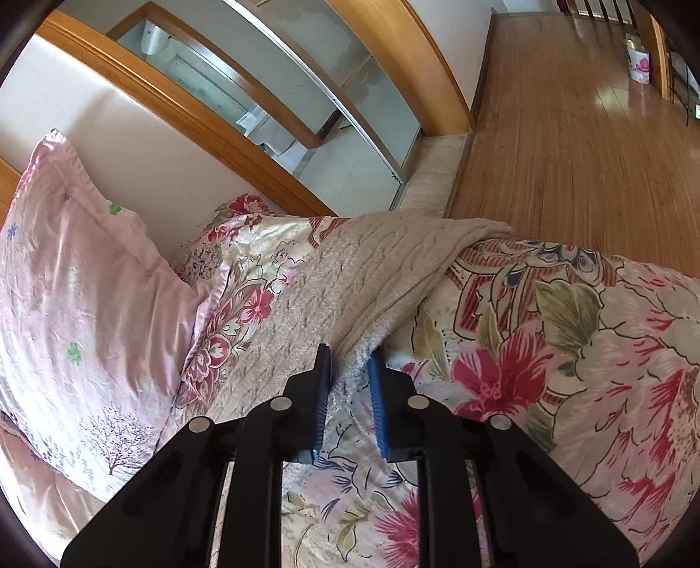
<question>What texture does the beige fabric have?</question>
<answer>It has a cable-knit texture with raised, twisted ridges.</answer>
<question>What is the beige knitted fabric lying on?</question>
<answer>the floral bedding</answer>
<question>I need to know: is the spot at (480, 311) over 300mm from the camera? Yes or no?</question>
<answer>no</answer>
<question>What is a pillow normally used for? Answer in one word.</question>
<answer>sleeping</answer>
